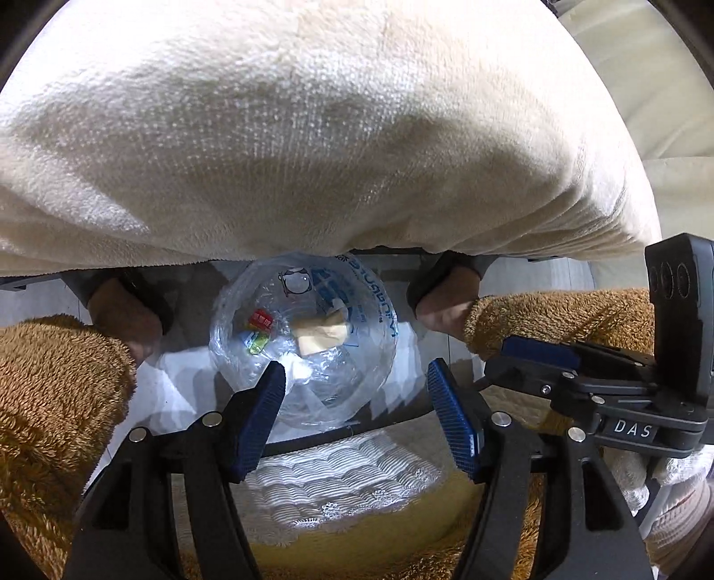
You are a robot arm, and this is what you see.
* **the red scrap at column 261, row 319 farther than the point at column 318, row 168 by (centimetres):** 35.3
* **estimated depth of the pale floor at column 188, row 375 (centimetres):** 40.2
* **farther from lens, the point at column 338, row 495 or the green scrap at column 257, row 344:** green scrap at column 257, row 344
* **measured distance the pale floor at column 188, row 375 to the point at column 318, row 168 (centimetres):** 46.9
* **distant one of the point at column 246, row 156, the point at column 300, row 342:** point at column 300, row 342
